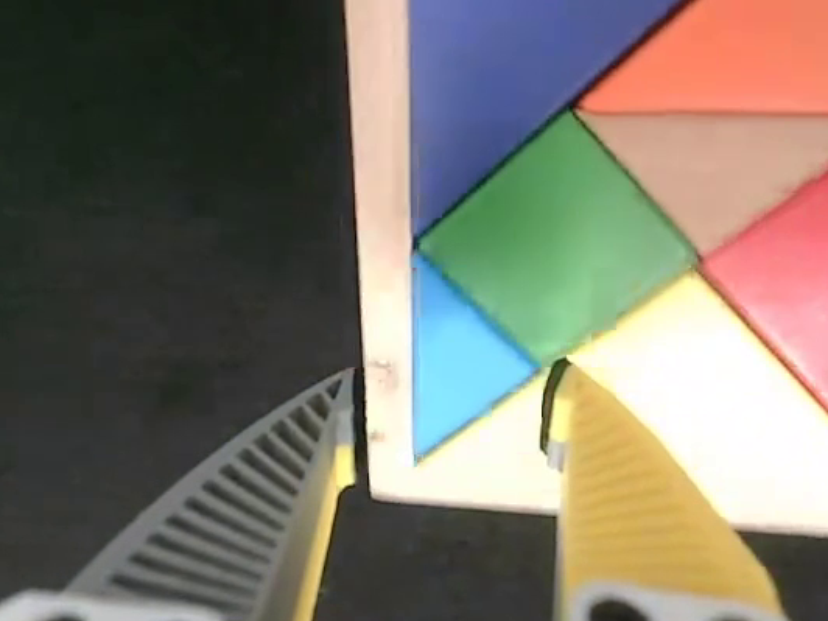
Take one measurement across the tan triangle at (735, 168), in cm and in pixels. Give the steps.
Physical size ~ 2.2 cm
Opposite edges: (734, 236), (736, 114)
Size in pixels = sqrt((736 - 734)**2 + (236 - 114)**2) = 122 px
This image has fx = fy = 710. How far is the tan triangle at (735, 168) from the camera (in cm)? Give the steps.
Depth = focal length * physical size / size in pixels = 710 * 2.2 / 122 = 12.8 cm
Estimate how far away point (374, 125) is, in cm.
12.9
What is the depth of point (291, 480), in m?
0.097
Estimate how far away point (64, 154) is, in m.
0.141
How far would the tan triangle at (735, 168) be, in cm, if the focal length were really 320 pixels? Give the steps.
Depth = focal length * physical size / size in pixels = 320 * 2.2 / 122 = 5.8 cm
